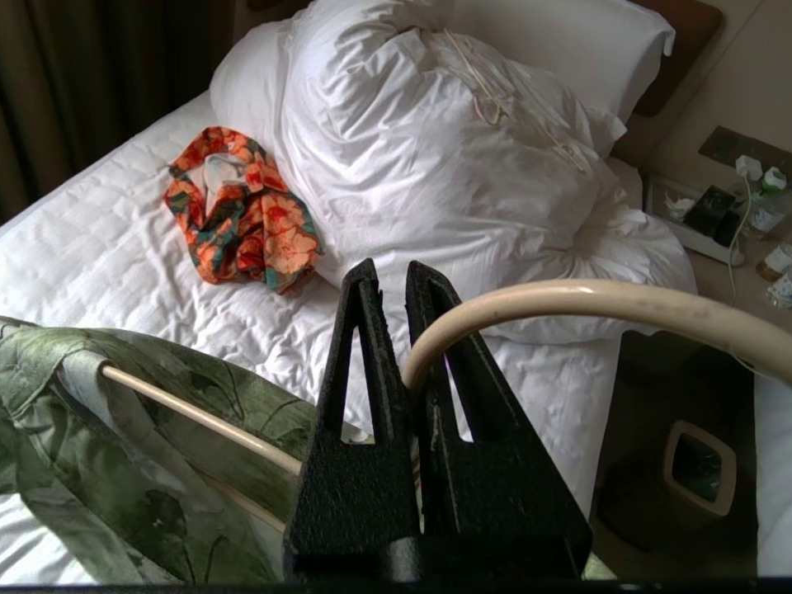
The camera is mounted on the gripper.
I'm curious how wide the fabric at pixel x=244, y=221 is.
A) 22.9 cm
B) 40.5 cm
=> A
